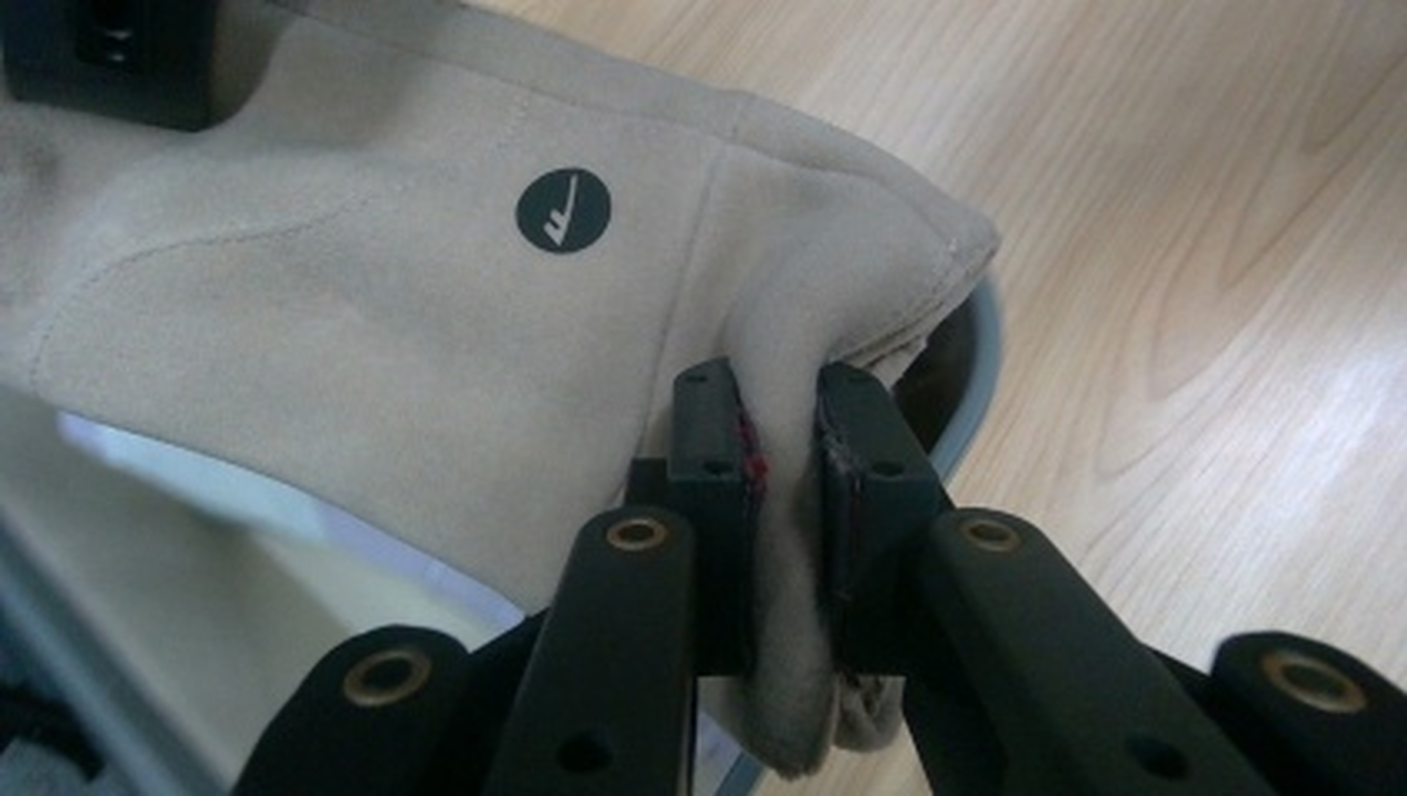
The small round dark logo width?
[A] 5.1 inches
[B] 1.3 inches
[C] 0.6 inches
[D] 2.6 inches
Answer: C
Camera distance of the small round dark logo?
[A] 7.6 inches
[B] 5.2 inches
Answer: B
